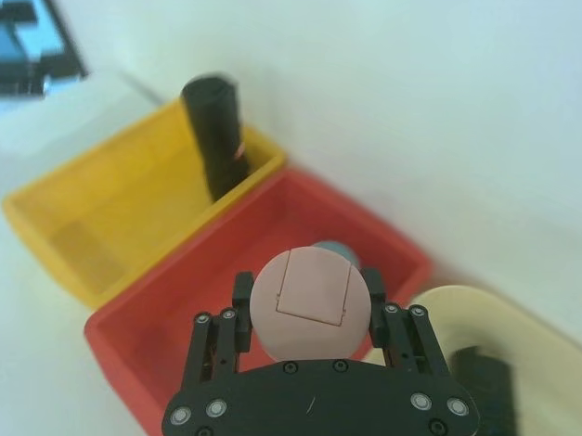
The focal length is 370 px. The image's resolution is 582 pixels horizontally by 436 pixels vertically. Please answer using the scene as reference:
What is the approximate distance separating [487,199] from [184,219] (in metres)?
0.314

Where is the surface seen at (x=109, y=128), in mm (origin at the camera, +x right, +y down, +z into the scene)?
(-264, -130, 527)

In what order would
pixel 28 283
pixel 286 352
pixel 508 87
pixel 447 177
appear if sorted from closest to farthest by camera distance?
pixel 286 352
pixel 508 87
pixel 447 177
pixel 28 283

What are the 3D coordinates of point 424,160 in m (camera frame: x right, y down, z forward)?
(0.102, -0.044, 0.278)

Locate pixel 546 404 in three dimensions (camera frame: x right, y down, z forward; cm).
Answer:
(21.1, 15.5, 29.9)

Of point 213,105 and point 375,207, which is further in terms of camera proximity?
point 375,207

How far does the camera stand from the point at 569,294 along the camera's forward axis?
0.253 meters

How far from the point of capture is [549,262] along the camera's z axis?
0.251 meters

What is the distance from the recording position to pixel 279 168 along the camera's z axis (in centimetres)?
38.9

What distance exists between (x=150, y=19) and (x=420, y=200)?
0.393m

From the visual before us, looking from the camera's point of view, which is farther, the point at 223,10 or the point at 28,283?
the point at 28,283

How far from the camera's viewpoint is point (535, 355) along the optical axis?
28.4 centimetres

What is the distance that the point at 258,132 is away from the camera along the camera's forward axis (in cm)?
41.8

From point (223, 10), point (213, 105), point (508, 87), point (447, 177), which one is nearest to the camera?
point (508, 87)

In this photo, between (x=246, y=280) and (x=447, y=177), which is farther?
(x=447, y=177)

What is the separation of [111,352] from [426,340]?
0.233 m

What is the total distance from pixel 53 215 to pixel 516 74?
1.455 ft

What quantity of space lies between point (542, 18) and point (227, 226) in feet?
0.901

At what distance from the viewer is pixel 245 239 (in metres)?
0.386

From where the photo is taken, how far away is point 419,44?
23.0cm

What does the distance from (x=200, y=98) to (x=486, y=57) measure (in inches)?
8.44

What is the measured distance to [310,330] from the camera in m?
0.148

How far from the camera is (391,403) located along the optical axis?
10.1 cm
